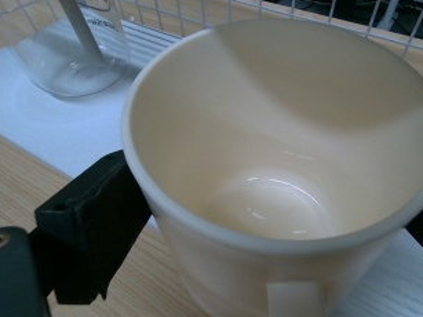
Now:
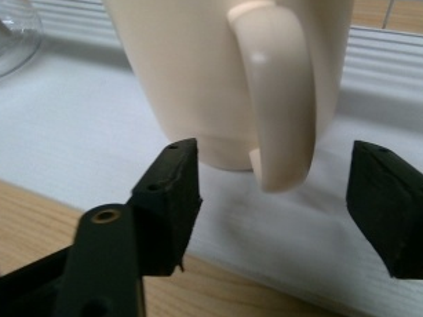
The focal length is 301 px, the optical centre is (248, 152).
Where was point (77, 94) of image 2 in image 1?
hidden
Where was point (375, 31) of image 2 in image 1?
hidden
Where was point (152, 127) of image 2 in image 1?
hidden
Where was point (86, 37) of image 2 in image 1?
hidden
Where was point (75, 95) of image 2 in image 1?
hidden
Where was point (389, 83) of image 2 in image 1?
hidden
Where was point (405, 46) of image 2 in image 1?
out of view
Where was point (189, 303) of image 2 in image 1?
out of view
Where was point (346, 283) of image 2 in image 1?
out of view
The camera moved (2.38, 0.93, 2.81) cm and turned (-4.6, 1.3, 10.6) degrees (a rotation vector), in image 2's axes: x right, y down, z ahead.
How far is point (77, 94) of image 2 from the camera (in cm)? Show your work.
In image 1: hidden, so can't triangulate
Depth by eye ≈ 16.8 cm
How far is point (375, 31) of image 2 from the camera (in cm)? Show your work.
In image 1: hidden, so can't triangulate
Depth by eye ≈ 17.4 cm
